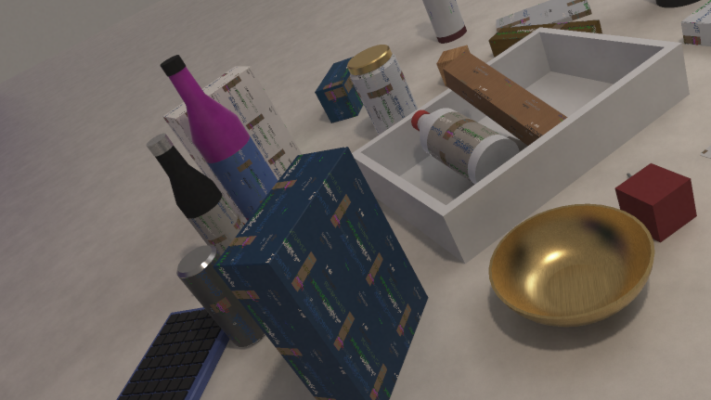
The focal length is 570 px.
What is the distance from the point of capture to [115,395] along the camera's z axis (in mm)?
767

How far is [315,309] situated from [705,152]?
1.573 feet

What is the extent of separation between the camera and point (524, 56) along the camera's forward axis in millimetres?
908

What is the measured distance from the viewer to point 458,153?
0.705 meters

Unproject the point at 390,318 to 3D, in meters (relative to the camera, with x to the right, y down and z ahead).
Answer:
(0.035, 0.120, 0.578)

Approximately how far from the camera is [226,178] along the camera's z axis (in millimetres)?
866

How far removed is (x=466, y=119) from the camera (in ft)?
2.418

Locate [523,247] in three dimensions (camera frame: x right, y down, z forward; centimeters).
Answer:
(18.0, 5.1, 60.8)

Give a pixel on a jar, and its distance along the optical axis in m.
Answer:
(381, 86), 0.924 m

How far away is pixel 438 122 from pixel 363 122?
377 mm

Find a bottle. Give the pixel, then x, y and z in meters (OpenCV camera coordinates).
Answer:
(223,141), at (-0.190, -0.084, 0.833)

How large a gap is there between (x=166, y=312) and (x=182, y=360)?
15.8cm

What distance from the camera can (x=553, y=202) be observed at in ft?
2.245

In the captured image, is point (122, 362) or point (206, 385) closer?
point (206, 385)

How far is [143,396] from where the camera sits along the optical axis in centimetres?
71.1

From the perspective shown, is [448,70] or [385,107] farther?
[385,107]

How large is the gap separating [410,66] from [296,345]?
0.857 meters

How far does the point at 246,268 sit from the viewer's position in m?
0.458

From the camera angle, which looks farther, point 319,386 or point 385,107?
point 385,107

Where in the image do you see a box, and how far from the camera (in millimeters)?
(500, 98), 733 millimeters
